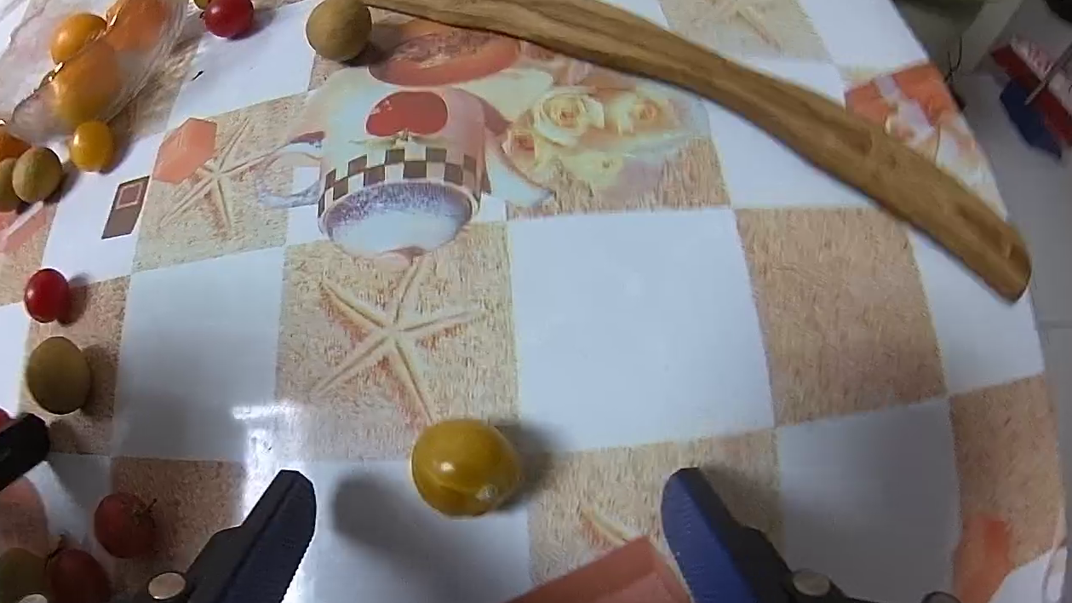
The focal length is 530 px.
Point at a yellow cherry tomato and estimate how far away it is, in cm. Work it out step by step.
Pixel: (464, 467)
Edge pixels: (411, 467), (520, 467)
Apparent size = 520 − 411 = 109 px
Physical size ≈ 2.4 cm
Distance from the camera = focal length × physical size ÷ apparent size = 530 × 2.4 ÷ 109 = 11.7 cm
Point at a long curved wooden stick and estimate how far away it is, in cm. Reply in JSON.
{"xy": [851, 148], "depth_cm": 12.6}
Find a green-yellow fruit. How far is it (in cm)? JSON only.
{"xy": [57, 367], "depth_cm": 12.6}
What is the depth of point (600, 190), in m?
0.142
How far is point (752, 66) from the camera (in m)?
0.150
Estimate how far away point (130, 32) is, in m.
0.144
